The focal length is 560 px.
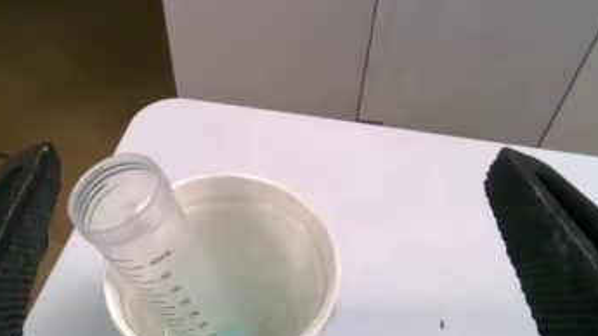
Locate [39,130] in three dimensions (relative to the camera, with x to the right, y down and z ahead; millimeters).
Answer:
(-678, -99, 1386)

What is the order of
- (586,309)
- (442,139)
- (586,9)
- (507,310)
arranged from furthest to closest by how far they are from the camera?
(586,9), (442,139), (507,310), (586,309)

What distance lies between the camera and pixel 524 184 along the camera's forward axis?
0.112 metres

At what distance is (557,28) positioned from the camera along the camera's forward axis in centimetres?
108.1

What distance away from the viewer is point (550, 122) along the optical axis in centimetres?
123.0

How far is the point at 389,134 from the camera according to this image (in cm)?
34.7

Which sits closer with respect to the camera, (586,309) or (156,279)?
(586,309)

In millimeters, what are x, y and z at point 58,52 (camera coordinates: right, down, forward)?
(-716, -345, 1593)

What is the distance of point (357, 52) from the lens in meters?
1.168

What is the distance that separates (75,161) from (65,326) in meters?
1.165

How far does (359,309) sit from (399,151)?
10.5 centimetres

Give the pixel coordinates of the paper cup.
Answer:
(229,328)

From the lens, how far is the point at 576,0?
1035 millimetres

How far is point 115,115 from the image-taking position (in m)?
1.435

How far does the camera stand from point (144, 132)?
33.8 cm

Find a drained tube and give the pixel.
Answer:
(148,250)

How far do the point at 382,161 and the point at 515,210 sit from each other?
213 millimetres

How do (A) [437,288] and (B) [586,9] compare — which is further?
(B) [586,9]

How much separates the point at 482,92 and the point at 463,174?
3.107 ft
